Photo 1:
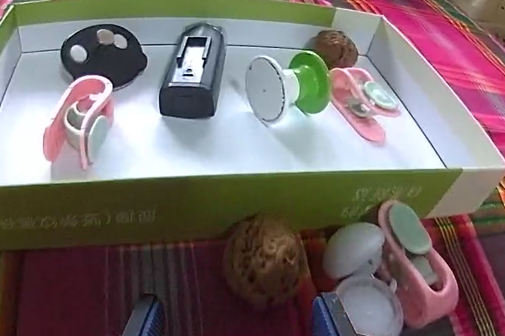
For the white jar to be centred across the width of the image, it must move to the left.
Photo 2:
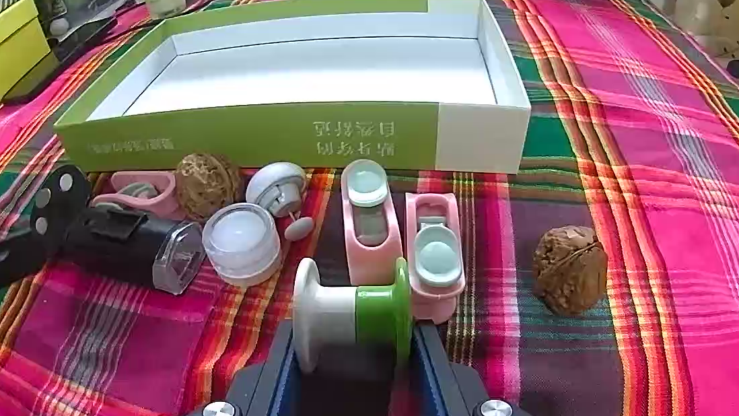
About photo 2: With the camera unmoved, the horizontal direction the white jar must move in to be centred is right.
